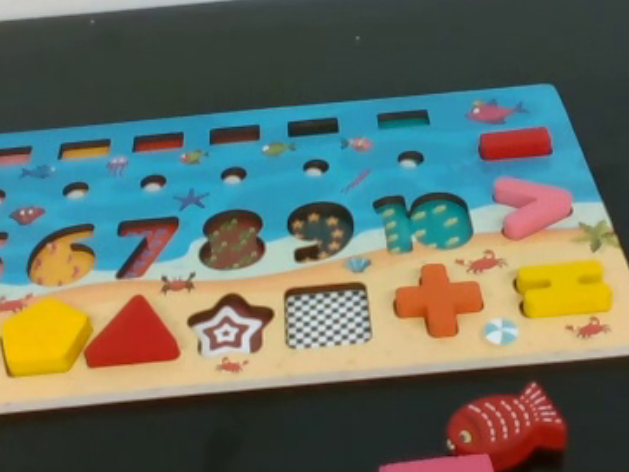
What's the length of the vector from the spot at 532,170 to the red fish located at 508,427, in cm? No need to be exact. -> 16
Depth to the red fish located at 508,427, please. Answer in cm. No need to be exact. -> 40
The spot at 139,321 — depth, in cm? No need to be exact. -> 46
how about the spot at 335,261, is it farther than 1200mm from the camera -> no
